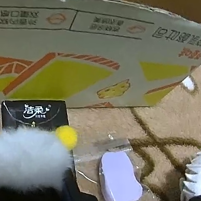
Which one is more in the foreground, the open cardboard box at (x=24, y=47) or the black tissue pack at (x=33, y=113)?
a) the black tissue pack
b) the open cardboard box
-> b
Please identify which of point (x=40, y=106) and point (x=140, y=9) is nearest the camera.
a) point (x=40, y=106)
b) point (x=140, y=9)
-> b
How far back from the lens is the white fur brim at (x=20, y=163)?
a) 100 millimeters
b) 53 millimeters
-> a
In this image, which is closer: point (x=113, y=26) or point (x=140, y=72)?
a) point (x=113, y=26)
b) point (x=140, y=72)
-> a
Camera-to-point (x=112, y=43) range?
a) 125 millimeters
b) 70 millimeters
-> a
Let me know the depth of point (x=195, y=31).
a) 337 millimeters
b) 209 millimeters
c) 130 millimeters
-> c
Depth of point (x=54, y=3) from the viewer?
a) 89 millimeters
b) 172 millimeters
-> a
